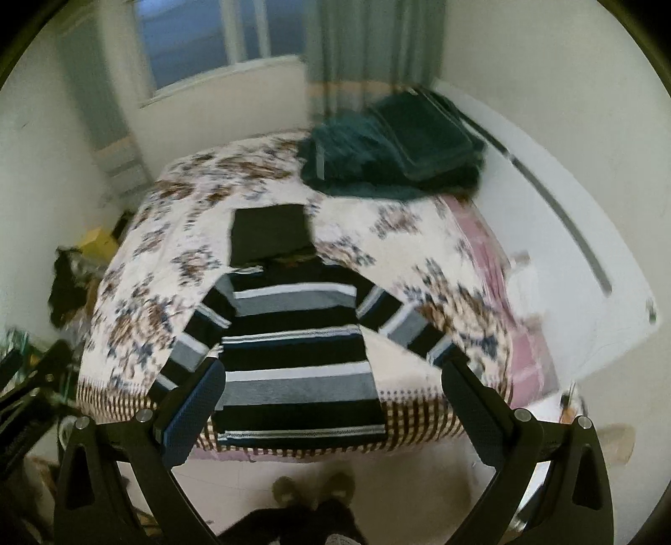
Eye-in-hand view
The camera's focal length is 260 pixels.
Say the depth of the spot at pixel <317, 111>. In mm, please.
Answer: 1458 millimetres, roughly.
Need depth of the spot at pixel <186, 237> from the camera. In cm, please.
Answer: Close to 99.5 centimetres.
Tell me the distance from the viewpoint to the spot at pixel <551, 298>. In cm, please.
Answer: About 67.2 centimetres.
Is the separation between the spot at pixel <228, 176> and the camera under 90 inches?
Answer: Yes
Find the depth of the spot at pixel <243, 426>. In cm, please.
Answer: It's roughly 60.3 centimetres from the lens.
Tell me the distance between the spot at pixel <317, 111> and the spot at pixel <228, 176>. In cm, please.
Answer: Somewhere around 77.8 centimetres.
